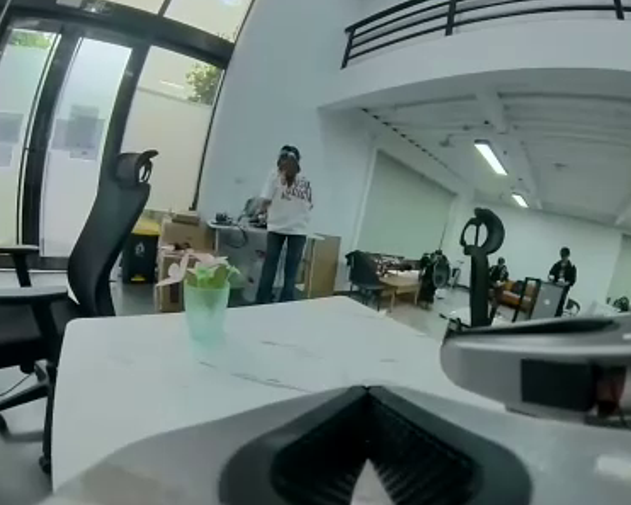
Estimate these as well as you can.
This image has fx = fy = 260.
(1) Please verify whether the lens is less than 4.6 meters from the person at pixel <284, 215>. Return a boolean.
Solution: true
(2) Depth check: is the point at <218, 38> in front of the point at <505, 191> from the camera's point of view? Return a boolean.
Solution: true
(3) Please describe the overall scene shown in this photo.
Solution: The photo shows a bright, high-ceilinged indoor workspace with white walls, tall windows and an upper level with a dark railing. A white table bearing a translucent green container with a plant in it stands in the foreground, beside a black office chair. Several people are visible farther back among desks, boxes and other furniture.
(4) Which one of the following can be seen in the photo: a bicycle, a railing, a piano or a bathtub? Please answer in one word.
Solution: Railing
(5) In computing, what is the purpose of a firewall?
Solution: To filter network traffic and block unauthorised access.
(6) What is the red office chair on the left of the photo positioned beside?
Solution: The chair is black, and it is beside a white table.
